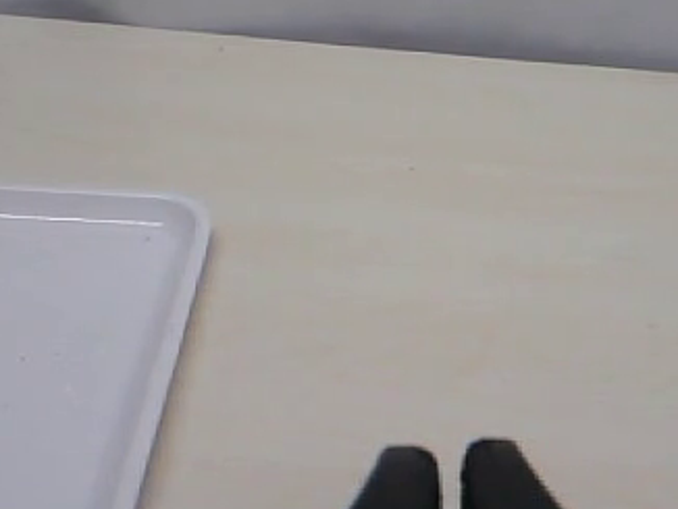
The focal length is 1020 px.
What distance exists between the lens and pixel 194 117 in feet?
1.979

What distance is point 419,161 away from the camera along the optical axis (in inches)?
22.55

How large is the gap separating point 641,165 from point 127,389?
1.069ft

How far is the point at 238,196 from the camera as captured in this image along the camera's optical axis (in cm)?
53.2

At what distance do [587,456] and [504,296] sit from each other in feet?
0.338

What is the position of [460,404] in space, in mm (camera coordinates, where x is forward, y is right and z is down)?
(406, 49, 60)

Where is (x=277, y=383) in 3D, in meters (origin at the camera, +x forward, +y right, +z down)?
(0.412, -0.024, 0.052)

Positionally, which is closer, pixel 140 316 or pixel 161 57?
pixel 140 316

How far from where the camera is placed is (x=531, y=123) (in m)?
0.620

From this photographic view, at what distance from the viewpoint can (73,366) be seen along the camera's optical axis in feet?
1.373

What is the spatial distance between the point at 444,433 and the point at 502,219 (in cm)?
16.4

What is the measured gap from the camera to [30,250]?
0.483 m

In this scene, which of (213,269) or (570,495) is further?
(213,269)

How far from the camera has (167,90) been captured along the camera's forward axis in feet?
2.077

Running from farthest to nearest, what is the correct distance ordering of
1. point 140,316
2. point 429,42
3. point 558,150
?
point 429,42, point 558,150, point 140,316

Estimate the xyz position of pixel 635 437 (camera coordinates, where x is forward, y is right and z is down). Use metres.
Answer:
(0.393, 0.116, 0.072)

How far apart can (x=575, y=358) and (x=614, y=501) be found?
0.081m

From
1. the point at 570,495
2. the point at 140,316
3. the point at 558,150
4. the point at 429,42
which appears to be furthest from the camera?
the point at 429,42

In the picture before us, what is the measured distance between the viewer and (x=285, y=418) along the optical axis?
1.299 feet

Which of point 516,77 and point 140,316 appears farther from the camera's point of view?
point 516,77

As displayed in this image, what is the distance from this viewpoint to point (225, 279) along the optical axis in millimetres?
471

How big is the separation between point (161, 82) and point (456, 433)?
0.341 metres

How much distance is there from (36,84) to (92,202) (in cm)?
15.6
